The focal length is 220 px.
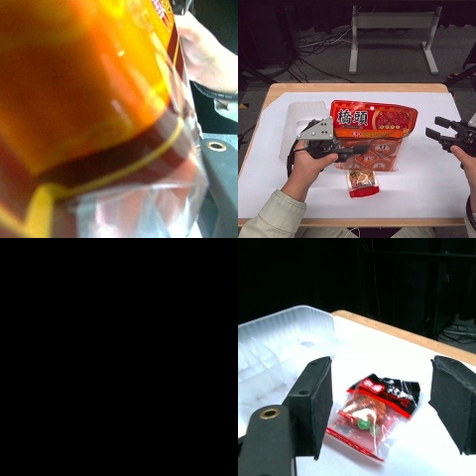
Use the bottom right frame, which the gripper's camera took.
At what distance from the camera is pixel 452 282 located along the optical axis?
169.9 cm

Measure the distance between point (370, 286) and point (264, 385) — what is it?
1.378m

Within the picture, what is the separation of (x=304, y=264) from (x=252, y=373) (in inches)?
41.21

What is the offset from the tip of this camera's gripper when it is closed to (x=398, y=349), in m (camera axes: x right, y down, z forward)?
(0.082, -0.024, 0.380)

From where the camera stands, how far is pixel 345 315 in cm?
73.7

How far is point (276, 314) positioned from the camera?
1.613 feet

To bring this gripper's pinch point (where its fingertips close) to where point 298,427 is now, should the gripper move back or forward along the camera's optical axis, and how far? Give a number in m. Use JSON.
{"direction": "back", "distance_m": 0.040}

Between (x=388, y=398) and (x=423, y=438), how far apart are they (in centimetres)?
7.9

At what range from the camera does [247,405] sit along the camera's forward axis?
1.250 ft

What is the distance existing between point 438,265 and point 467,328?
805 mm

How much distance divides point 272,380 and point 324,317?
174 mm

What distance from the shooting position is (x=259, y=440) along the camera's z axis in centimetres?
5.7

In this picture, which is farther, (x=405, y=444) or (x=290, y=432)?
(x=405, y=444)

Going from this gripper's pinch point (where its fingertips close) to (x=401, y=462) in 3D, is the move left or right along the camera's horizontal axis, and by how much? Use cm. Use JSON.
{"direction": "right", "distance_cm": 4.2}

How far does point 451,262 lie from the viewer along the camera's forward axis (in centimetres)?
106.9

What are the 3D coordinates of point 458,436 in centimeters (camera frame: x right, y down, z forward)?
(3.8, 3.0, 7.9)

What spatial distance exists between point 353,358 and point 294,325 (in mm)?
173

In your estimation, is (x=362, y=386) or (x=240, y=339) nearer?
(x=362, y=386)

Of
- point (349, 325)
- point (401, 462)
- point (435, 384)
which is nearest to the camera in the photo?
point (435, 384)

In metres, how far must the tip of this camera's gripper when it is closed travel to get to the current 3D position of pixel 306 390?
0.049

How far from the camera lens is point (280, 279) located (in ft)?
4.036

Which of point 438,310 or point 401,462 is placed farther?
point 438,310

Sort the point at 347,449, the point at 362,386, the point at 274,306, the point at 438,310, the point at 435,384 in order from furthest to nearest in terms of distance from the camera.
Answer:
the point at 438,310
the point at 274,306
the point at 362,386
the point at 347,449
the point at 435,384

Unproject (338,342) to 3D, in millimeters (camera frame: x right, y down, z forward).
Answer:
(-46, -36, 545)

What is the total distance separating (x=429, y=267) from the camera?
1.512 metres

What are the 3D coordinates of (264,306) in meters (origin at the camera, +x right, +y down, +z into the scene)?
(-0.516, -0.279, 1.214)

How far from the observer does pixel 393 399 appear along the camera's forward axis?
0.340 meters
